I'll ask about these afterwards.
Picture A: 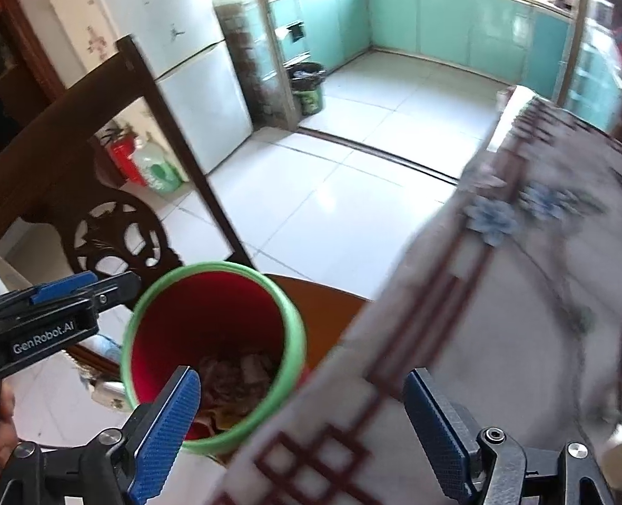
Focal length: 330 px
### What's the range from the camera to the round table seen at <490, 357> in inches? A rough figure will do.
9in

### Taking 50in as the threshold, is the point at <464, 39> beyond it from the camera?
yes

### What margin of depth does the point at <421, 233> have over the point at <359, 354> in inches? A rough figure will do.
3in

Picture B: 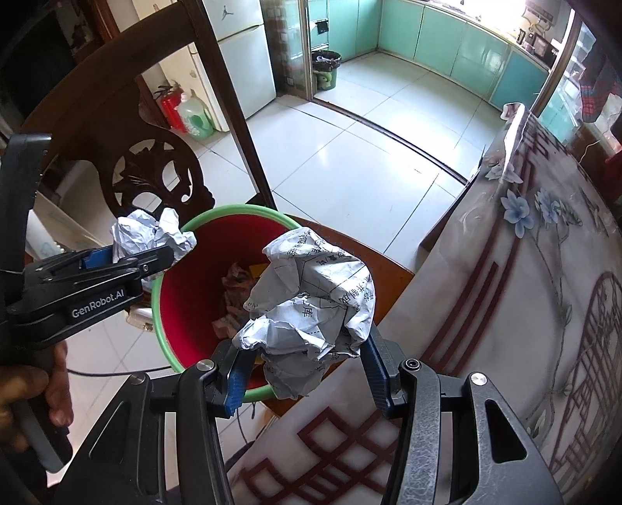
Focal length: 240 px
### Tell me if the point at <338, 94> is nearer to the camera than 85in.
yes

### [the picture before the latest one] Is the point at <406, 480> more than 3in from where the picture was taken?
yes

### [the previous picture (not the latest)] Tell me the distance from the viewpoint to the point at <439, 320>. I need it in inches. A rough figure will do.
10in

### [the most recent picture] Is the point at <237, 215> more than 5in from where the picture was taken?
yes

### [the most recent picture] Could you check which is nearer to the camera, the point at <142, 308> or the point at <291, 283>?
the point at <291, 283>

